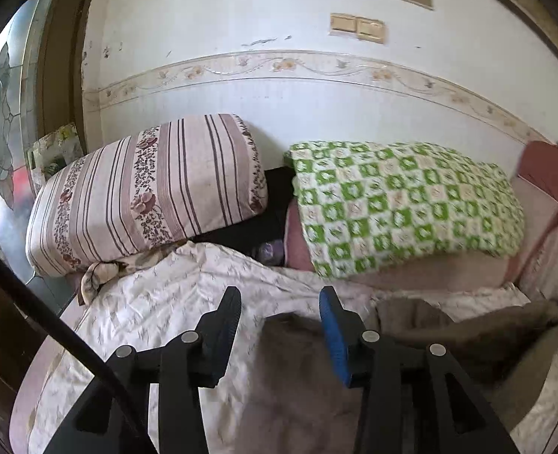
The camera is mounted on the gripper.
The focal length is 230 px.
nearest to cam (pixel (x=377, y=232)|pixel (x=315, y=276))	Pixel (x=377, y=232)
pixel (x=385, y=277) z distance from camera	49 centimeters
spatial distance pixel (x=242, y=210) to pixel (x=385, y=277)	37 centimeters
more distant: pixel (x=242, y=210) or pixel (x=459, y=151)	Pixel (x=459, y=151)
